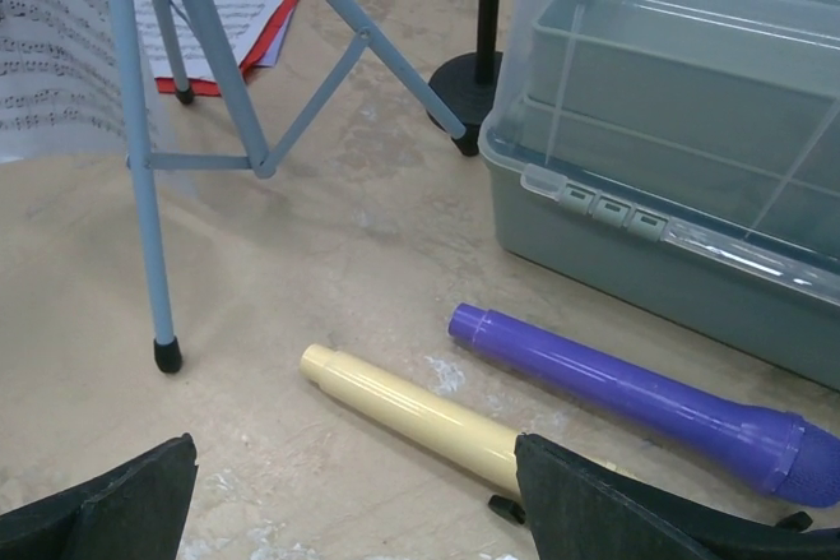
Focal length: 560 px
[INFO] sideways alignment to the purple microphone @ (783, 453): right: 0.227 metres
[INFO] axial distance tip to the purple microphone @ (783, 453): 0.078 metres
